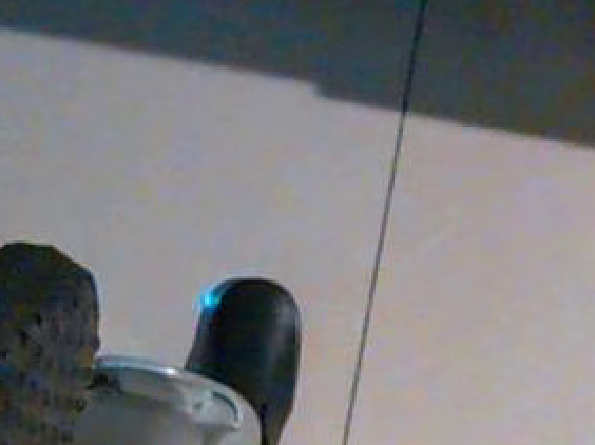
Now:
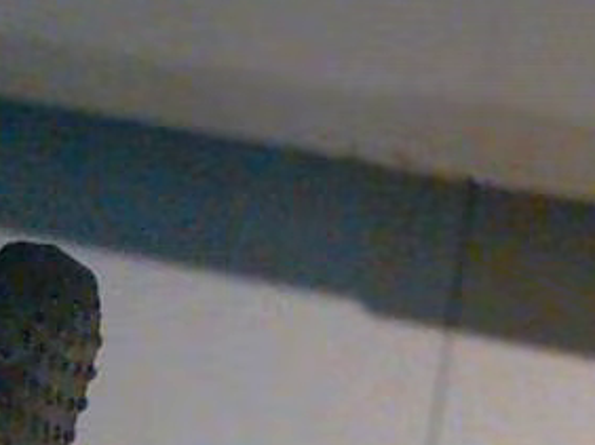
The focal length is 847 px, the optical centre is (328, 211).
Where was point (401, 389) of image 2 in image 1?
[351, 171]
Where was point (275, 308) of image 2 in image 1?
[221, 92]
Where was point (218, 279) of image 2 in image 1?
[162, 63]
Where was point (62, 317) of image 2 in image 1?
on the gripper
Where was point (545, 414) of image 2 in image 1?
[498, 195]
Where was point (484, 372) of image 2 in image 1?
[436, 153]
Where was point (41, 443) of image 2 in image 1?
on the gripper
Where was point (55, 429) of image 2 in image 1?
on the gripper
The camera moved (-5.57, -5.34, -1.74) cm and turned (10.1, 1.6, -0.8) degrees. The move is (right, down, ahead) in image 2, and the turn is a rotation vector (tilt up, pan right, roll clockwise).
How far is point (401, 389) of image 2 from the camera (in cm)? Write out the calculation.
Same point in image 1: (351, 171)
Lens distortion: small
Corrected for the turn = (351, 171) rotated by (-10.1, -1.6, 0.8) degrees = (327, 321)
Shift in x = 327 - 401 = -74 px
Pixels from centre = 327 - 328 = -1 px
Depth = (focal length * move right - pixels from centre * move ahead) / shift = (847 * (-5.57) - (-1) * (-1.74)) / (-74) = (-4717.79 - 1.74) / (-74) = -4719.53 / (-74) = 63.8 cm
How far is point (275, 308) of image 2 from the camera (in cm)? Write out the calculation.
Same point in image 1: (221, 92)
Lens distortion: small
Corrected for the turn = (221, 92) rotated by (-10.1, -1.6, 0.8) degrees = (199, 240)
Shift in x = 199 - 275 = -76 px
Pixels from centre = 199 - 328 = -129 px
Depth = (focal length * move right - pixels from centre * move ahead) / shift = (847 * (-5.57) - (-129) * (-1.74)) / (-76) = (-4717.79 - 224.46) / (-76) = -4942.25 / (-76) = 65.0 cm
